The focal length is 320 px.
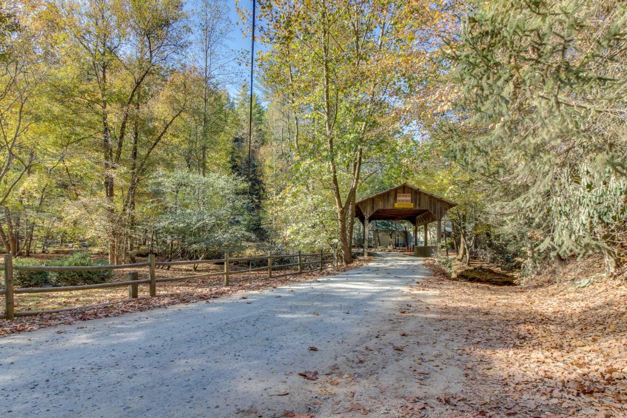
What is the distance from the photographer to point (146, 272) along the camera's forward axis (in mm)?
13945

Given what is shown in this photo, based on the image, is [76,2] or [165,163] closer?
[76,2]

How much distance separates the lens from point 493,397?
304 cm

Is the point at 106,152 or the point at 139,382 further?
the point at 106,152

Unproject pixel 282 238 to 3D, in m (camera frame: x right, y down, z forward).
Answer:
(-1.58, 1.51, 16.25)

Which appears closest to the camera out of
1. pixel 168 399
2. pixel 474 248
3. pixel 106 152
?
pixel 168 399

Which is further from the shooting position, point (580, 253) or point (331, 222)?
point (331, 222)

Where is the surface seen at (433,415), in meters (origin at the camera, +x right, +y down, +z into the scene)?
(1.03, 1.77, 2.69)

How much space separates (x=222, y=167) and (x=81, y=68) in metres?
14.3

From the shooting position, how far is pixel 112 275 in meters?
12.4

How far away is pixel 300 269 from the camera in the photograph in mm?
12227

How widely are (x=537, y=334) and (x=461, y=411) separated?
3.12 meters

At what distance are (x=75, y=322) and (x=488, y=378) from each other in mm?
6292

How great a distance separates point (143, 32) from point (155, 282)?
12415 millimetres

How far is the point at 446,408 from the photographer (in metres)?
2.81

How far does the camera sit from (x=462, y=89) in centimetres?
504

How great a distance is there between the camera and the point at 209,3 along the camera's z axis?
19.3 meters

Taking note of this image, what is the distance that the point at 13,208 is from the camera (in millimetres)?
13836

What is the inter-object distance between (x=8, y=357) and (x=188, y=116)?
18374 mm

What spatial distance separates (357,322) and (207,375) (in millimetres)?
2869

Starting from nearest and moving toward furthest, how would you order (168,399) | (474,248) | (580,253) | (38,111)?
(168,399) → (580,253) → (38,111) → (474,248)

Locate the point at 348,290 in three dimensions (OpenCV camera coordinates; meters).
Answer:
(0.95, 2.20, 8.52)
